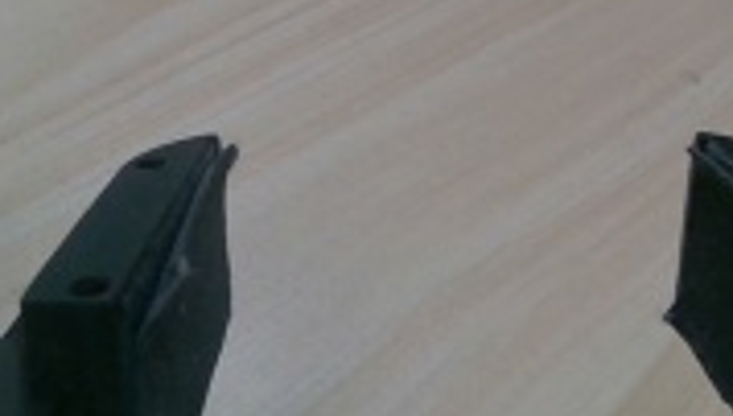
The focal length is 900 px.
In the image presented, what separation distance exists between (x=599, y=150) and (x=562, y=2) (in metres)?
0.058

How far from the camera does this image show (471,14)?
0.253m

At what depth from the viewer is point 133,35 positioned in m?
0.208

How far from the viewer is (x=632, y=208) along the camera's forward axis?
230 mm

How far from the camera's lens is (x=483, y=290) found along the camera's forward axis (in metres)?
0.199

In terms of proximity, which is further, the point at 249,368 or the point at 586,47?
the point at 586,47

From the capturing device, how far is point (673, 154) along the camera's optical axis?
24.8 centimetres

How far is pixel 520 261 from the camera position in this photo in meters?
0.207

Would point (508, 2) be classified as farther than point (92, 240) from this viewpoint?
Yes

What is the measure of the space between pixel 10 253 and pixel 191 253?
9.6 centimetres

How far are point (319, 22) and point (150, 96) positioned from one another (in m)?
0.053

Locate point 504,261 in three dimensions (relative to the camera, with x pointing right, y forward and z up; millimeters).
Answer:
(32, 206, -12)

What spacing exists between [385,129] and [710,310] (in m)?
0.129

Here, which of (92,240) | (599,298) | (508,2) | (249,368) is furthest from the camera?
(508,2)

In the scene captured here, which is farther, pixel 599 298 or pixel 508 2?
pixel 508 2

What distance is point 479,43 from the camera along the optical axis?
247 mm

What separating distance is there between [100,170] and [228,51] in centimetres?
4.8

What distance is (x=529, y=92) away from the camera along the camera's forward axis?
24.2 centimetres

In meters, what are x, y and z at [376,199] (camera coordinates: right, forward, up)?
(0.002, 0.204, 0.002)

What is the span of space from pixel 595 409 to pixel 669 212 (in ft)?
0.219

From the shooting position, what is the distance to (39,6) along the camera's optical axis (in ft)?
0.666

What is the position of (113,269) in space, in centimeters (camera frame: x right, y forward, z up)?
(-2.1, 7.6, -0.5)

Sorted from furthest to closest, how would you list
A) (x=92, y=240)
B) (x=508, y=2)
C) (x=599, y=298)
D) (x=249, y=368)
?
(x=508, y=2) > (x=599, y=298) > (x=249, y=368) > (x=92, y=240)
